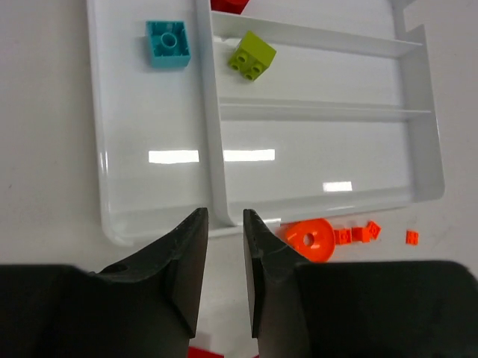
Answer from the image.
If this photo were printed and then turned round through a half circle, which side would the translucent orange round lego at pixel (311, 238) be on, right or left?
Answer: Left.
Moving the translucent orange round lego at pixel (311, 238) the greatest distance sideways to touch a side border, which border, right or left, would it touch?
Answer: Left.
